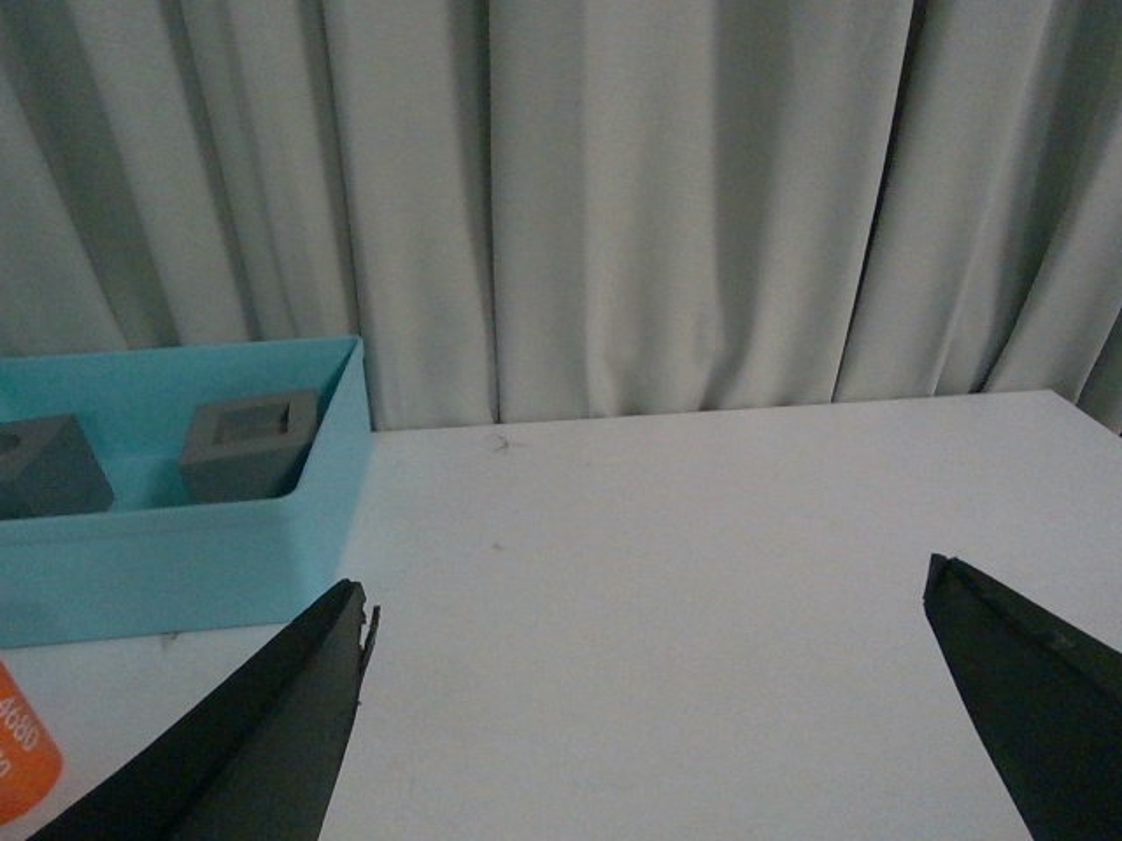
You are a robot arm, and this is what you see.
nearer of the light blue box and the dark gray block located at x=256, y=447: light blue box
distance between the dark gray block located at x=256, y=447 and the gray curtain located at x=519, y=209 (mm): 264
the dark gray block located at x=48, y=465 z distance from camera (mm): 487
